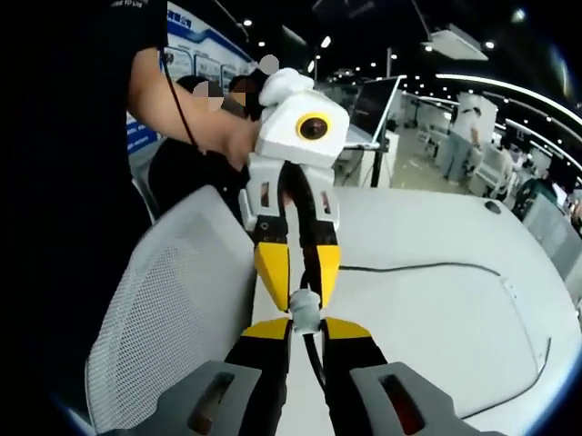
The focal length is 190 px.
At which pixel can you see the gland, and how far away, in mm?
(305, 312), 112 mm

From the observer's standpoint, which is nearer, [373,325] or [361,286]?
[373,325]

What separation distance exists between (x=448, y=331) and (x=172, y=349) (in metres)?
0.410

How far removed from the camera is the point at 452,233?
0.416m

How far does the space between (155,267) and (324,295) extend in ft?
0.679

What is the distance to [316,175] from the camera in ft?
0.548

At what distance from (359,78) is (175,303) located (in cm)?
542.9

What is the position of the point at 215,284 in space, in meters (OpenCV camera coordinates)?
(-0.129, 0.090, 0.266)

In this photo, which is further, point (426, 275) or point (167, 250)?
point (426, 275)

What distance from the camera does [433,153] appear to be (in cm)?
347.5

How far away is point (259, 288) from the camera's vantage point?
1.010ft

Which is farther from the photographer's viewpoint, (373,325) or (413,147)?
(413,147)

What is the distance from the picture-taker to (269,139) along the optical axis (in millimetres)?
141

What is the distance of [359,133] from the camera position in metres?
0.605

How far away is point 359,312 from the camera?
27.0 cm

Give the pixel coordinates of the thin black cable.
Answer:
(316, 357)

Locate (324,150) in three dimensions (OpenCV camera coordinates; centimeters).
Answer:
(2.1, -6.4, 15.4)

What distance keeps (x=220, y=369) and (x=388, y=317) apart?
28.4 cm

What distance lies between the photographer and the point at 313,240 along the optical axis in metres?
0.142
